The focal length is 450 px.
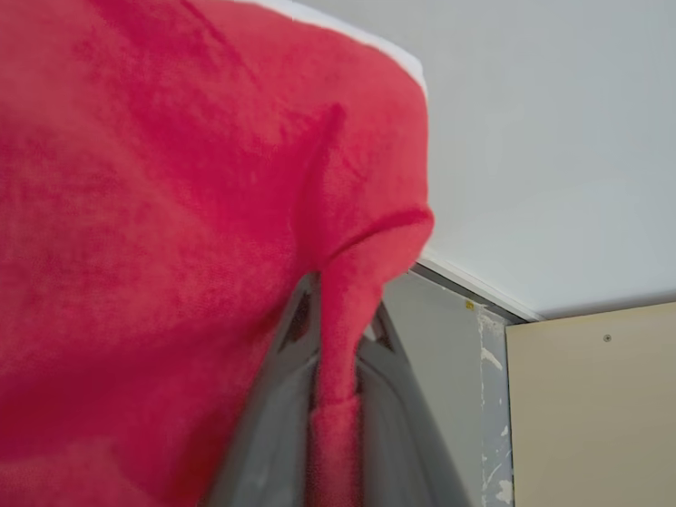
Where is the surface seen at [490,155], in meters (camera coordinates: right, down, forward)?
(0.168, -0.108, 0.484)

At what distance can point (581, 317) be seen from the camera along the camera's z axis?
2.689ft

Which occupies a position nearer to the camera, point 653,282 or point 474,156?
point 474,156

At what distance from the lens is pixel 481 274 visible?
716 mm

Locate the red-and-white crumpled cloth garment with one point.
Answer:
(41, 229)

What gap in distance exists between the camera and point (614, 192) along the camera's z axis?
521 mm

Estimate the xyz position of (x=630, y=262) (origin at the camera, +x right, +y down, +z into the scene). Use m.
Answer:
(0.445, 0.013, 0.652)

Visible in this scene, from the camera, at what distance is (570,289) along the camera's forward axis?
0.745 metres

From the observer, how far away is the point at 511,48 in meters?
0.375

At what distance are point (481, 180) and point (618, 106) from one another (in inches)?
6.06

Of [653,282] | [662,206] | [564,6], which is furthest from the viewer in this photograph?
[653,282]

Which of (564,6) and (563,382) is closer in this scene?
(564,6)

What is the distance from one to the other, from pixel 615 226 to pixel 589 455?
32.6 cm

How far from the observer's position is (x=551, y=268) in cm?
68.9

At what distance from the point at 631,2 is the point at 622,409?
0.540m

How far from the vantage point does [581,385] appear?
667 millimetres

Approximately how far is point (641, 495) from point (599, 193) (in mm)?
399

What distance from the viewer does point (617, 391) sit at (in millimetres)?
626
